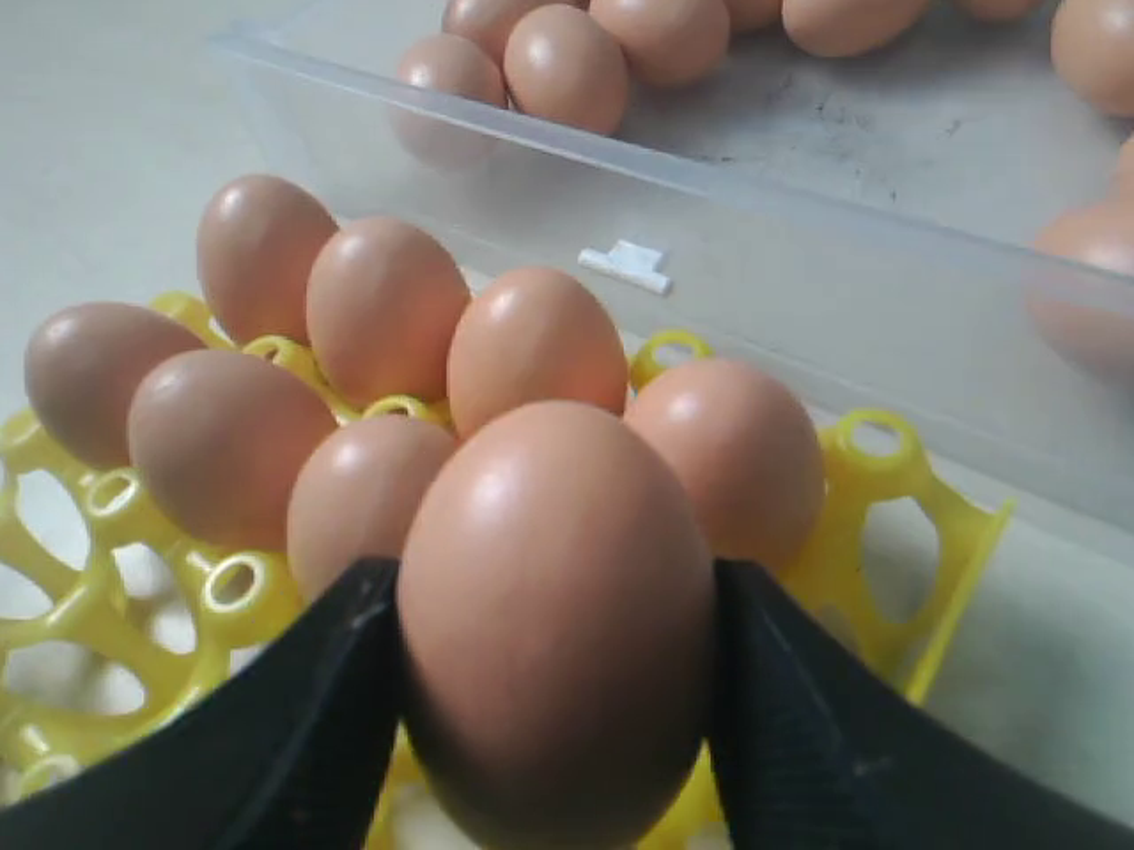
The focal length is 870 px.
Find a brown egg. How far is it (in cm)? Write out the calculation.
Pixel: (557, 579)
Endpoints: (403, 625), (711, 625)
Span in the image = 711 − 403 = 308 px
Actual span ≈ 3.7 cm
Distance from the camera = focal length × actual span ÷ span in the image = 870 × 3.7 ÷ 308 = 10.5 cm
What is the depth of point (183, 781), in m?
0.067
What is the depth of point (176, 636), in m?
0.235
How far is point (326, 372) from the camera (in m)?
0.223
